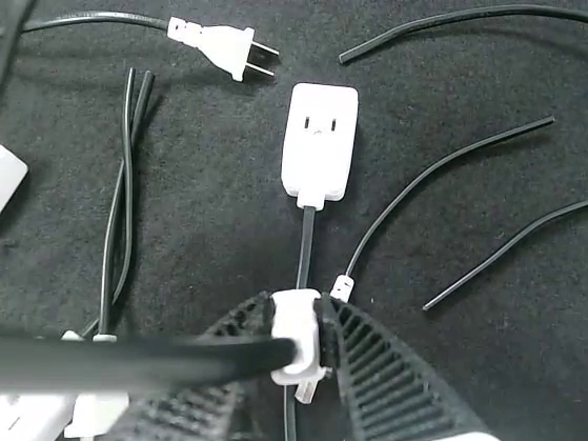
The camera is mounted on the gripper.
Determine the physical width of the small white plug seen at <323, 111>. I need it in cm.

3.0 cm

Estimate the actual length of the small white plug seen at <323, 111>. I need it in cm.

5.5 cm

